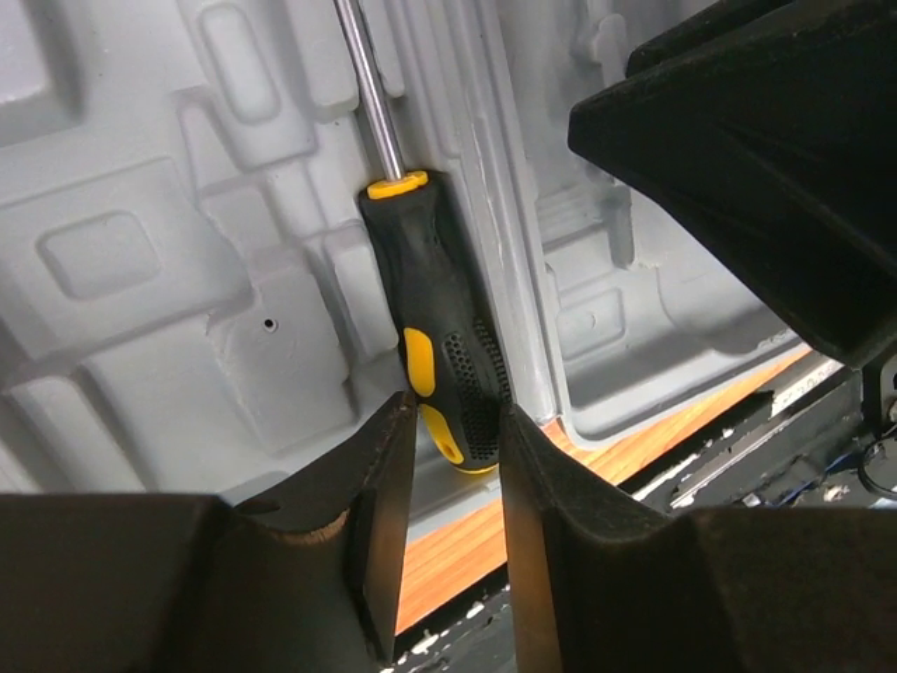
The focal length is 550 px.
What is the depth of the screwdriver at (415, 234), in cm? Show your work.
Actual size ≈ 2.1 cm
Endpoints: (373, 246), (459, 222)
Size in the image = √((459 − 373)² + (246 − 222)²) = 89 px
Depth = focal length × actual size / size in the image = 550 × 2.1 / 89 = 13.0 cm
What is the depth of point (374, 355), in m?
0.14
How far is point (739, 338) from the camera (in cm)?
19.5
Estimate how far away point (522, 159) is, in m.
0.13
